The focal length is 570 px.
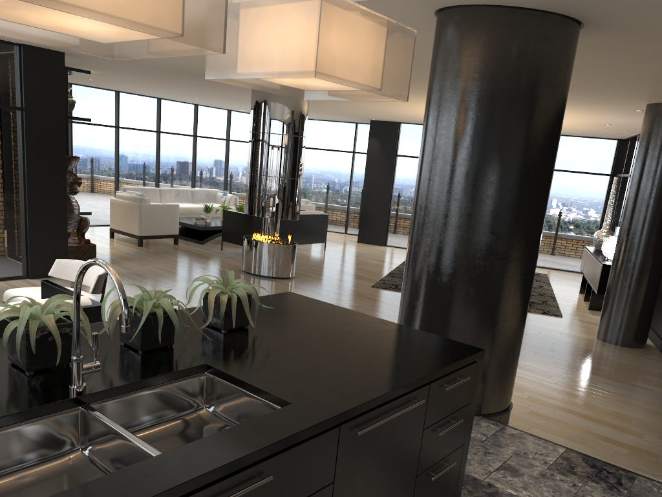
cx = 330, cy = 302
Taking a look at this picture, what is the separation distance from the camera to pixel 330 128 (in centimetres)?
1422

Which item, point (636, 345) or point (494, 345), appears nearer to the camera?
point (494, 345)

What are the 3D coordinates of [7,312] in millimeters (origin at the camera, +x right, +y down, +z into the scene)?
(-1007, 28, 1775)

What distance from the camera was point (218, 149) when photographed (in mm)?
13898

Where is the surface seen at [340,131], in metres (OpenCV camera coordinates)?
(0.23, -4.27, 14.15)

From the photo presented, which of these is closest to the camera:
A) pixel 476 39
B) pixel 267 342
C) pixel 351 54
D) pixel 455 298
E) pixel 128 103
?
pixel 351 54

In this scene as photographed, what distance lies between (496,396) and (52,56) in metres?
6.34

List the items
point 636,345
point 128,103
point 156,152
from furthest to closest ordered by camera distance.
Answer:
point 156,152
point 128,103
point 636,345

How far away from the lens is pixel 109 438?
1578 mm

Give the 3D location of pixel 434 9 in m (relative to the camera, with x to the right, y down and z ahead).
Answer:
(0.62, -1.77, 3.45)

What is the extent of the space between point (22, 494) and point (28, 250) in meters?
6.37

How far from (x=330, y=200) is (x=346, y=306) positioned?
7.73m

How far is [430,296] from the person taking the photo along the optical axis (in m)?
3.71

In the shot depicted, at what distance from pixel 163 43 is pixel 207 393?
1134 mm

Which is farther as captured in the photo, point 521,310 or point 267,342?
point 521,310

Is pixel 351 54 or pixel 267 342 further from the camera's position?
pixel 267 342

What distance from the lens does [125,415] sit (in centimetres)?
179

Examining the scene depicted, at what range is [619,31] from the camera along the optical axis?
3.53m

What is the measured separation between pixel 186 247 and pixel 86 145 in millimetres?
3227

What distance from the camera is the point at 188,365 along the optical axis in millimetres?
1965

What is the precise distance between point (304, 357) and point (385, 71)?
1.08m

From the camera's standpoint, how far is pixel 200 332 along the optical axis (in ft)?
7.63

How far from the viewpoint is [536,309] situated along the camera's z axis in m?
8.19
